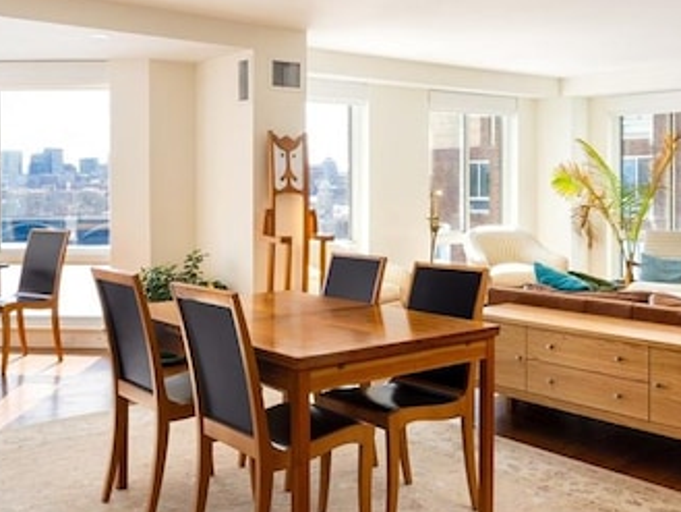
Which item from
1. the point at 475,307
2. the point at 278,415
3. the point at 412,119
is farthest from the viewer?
the point at 412,119

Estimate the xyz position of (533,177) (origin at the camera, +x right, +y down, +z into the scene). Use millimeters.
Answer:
(2153, -878, 9568)

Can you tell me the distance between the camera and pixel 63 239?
6344mm

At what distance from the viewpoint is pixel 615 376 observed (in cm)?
380

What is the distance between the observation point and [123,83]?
684cm

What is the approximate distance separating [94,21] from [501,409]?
3.46 metres

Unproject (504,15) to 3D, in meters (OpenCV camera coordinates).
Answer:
(1.13, -1.65, 5.92)

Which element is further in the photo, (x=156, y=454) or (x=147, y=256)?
(x=147, y=256)

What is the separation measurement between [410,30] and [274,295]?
3.17 metres

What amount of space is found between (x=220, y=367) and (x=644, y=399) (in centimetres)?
195

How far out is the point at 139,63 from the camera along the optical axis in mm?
6772

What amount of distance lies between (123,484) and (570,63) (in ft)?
20.1

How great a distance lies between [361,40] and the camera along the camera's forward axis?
6.96m

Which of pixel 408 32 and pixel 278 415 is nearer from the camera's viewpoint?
pixel 278 415

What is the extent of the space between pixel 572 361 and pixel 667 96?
5473 mm

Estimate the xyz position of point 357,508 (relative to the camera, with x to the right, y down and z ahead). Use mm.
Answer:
(65, 966, 3302)

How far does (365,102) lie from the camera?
8071 millimetres

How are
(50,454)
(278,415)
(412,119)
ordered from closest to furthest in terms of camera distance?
(278,415)
(50,454)
(412,119)

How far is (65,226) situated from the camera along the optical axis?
7165mm

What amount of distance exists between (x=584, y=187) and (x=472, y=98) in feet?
4.91

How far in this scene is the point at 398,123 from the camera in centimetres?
830

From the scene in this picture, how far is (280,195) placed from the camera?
6348 mm

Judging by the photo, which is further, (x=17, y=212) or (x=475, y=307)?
(x=17, y=212)
